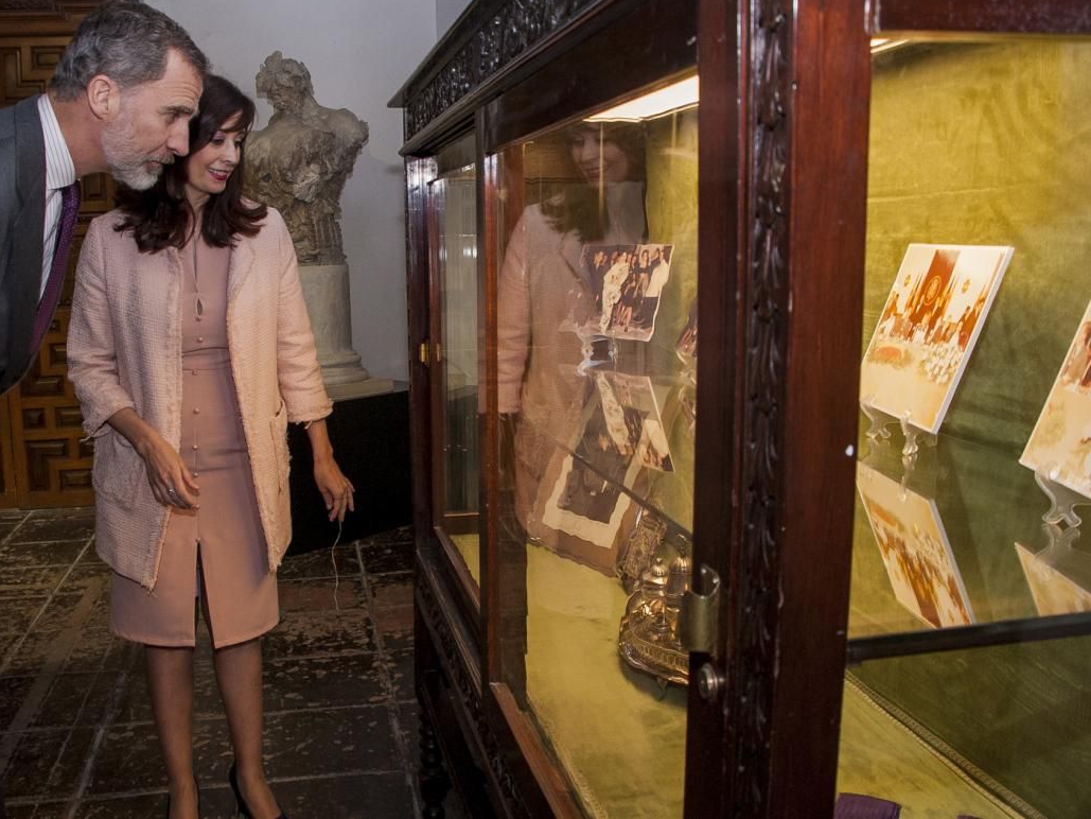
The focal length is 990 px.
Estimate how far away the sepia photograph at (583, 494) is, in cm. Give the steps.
Endpoints: (633, 375), (568, 559)
True size ≈ 33.8 cm
Size in the image = sqrt((633 - 568)^2 + (559 - 375)^2) = 195 px
Depth = focal length * true size / size in the image = 990 * 33.8 / 195 = 171.6 cm
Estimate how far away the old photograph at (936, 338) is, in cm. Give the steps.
Endpoints: (964, 244), (892, 418)
True size ≈ 24.8 cm
Size in the image = sqrt((964 - 892)^2 + (418 - 244)^2) = 188 px
Depth = focal length * true size / size in the image = 990 * 24.8 / 188 = 130.6 cm
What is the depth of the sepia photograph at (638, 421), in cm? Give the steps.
Endpoints: (597, 372), (671, 471)
True size ≈ 18.5 cm
Size in the image = sqrt((671 - 597)^2 + (471 - 372)^2) = 124 px
Depth = focal length * true size / size in the image = 990 * 18.5 / 124 = 147.7 cm
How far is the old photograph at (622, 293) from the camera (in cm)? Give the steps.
Endpoints: (627, 244), (627, 341)
True size ≈ 14.6 cm
Size in the image = 341 - 244 = 97 px
Depth = focal length * true size / size in the image = 990 * 14.6 / 97 = 149.0 cm
